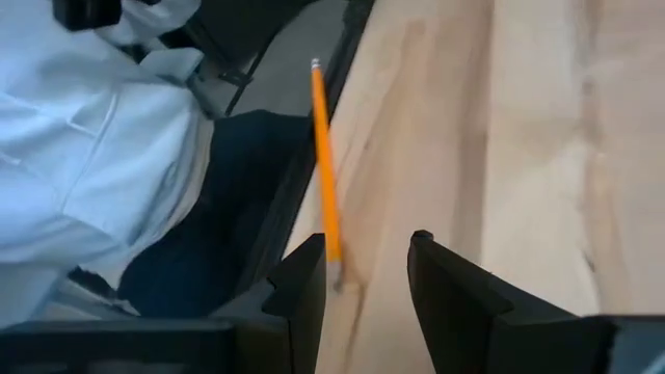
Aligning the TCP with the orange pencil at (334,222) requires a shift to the left.
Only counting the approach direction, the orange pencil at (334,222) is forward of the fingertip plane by 7 centimetres.
